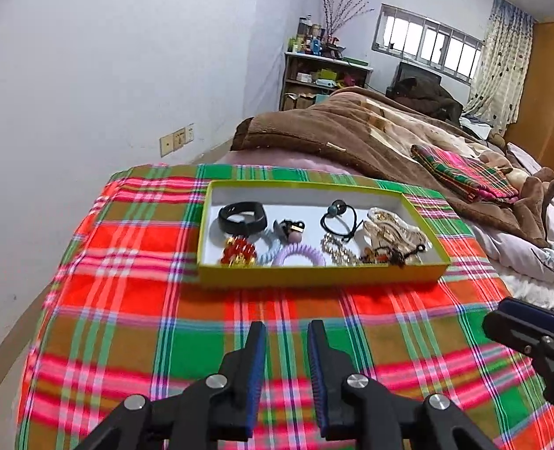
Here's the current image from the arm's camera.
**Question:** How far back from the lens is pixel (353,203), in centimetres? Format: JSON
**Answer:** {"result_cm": 38.1}

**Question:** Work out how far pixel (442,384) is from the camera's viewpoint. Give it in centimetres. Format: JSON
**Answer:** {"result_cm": 18.0}

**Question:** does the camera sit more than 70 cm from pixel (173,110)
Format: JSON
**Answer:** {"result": true}

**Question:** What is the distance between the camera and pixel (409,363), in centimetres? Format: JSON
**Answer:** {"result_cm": 19.7}

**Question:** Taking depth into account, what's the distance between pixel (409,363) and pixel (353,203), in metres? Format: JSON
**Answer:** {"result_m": 0.239}

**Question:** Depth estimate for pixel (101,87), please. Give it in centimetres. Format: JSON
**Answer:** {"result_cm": 67.6}

